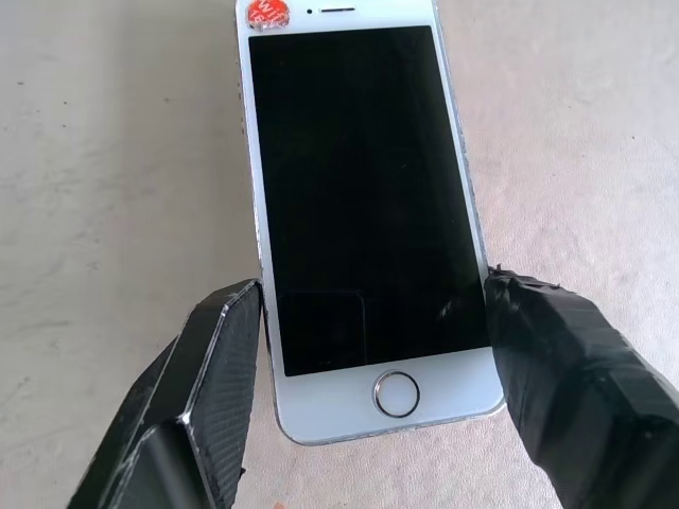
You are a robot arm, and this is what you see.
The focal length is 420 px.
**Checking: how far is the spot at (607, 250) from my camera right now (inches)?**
5.0 inches

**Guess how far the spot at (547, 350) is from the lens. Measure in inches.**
2.7 inches

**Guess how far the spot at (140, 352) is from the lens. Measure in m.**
0.113 metres

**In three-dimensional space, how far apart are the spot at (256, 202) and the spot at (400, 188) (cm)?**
3.6 centimetres

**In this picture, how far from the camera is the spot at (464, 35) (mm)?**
138 millimetres

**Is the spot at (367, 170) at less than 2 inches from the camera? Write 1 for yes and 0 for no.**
0

